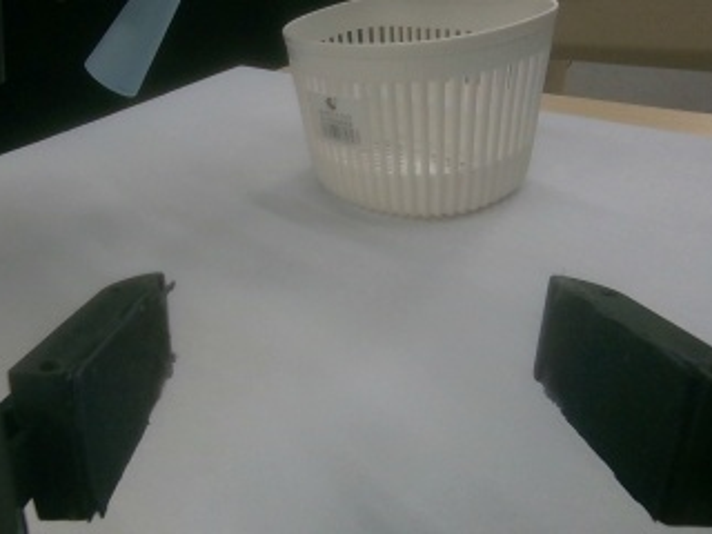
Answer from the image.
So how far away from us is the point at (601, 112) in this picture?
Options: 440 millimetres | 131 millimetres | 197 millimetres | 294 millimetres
440 millimetres
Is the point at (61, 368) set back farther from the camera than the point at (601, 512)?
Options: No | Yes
No
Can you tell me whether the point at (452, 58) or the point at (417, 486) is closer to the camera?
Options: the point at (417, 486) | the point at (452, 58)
the point at (417, 486)
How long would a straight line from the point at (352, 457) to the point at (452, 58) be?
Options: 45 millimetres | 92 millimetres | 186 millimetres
186 millimetres
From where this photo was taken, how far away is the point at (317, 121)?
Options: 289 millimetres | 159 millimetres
289 millimetres
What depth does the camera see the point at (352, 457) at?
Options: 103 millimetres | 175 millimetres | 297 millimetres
175 millimetres
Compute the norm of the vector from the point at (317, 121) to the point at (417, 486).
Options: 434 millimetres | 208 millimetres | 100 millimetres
208 millimetres
